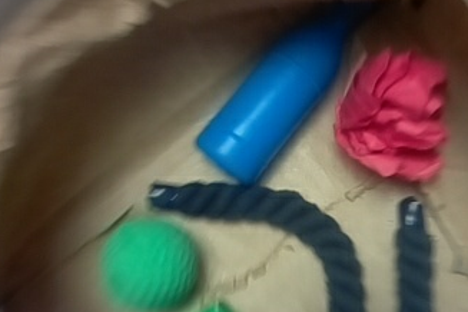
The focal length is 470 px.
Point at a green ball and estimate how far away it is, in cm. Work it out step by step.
Pixel: (150, 262)
Opposite edges: (102, 264), (198, 264)
Apparent size = 198 - 102 = 96 px
True size ~ 3.8 cm
Distance from the camera = focal length * true size / apparent size = 470 * 3.8 / 96 = 18.6 cm
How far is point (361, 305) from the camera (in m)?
0.21
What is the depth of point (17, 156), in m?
0.16
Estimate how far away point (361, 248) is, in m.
0.23
